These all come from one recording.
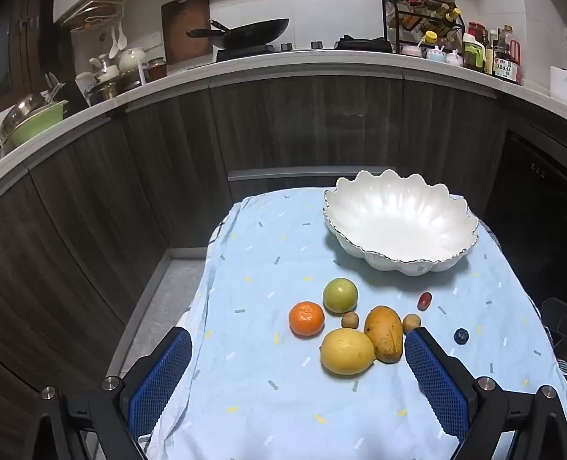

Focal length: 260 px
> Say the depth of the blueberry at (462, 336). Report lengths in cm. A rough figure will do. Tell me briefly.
That's 26 centimetres.
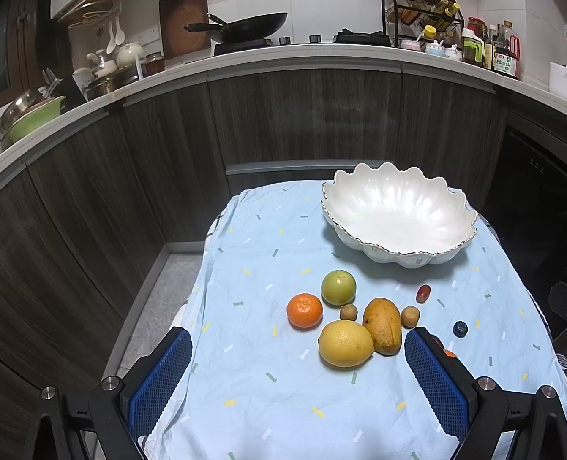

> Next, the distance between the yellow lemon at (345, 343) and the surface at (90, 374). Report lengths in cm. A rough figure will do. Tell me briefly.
My estimate is 83 centimetres.
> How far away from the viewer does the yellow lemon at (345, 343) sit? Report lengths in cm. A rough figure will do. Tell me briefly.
It's roughly 24 centimetres from the lens.
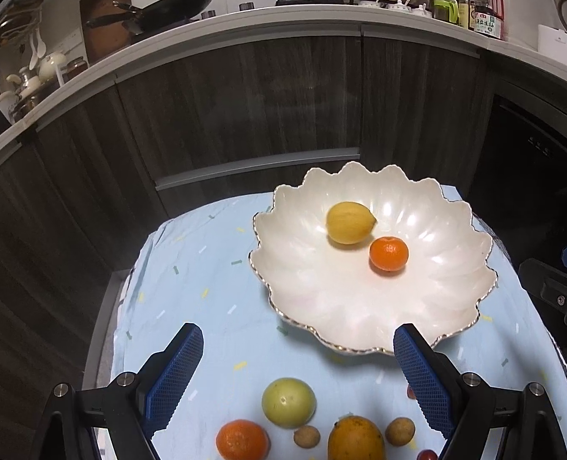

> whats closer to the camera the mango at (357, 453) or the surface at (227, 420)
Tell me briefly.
The mango at (357, 453) is closer to the camera.
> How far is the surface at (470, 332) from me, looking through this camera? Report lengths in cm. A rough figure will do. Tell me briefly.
Approximately 22 centimetres.
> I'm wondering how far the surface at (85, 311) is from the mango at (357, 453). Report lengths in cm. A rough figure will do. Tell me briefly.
That's roughly 97 centimetres.
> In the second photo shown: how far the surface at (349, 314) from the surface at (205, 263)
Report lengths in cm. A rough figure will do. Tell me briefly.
About 25 centimetres apart.
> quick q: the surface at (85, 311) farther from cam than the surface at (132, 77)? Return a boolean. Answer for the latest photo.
true
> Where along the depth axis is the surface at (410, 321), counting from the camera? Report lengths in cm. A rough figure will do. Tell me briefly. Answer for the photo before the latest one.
It's 28 centimetres away.
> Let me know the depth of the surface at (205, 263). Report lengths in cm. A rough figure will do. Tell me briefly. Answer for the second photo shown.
Close to 42 centimetres.
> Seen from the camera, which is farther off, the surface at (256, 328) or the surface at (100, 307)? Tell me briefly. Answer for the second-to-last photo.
The more distant is the surface at (100, 307).
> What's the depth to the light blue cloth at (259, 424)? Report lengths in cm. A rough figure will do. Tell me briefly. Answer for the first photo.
Close to 22 centimetres.
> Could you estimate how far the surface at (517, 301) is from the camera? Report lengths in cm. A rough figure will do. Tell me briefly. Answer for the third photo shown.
Approximately 22 centimetres.
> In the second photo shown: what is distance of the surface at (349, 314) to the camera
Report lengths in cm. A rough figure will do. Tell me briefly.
Around 31 centimetres.
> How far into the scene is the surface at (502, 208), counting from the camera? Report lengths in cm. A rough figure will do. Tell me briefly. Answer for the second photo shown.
The surface at (502, 208) sits about 68 centimetres away.
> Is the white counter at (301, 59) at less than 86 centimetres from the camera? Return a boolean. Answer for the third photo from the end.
true
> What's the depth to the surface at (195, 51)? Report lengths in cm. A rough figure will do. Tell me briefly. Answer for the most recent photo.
46 centimetres.
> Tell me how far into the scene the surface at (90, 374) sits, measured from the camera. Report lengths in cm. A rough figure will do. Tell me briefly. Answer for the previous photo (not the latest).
The surface at (90, 374) sits about 56 centimetres away.
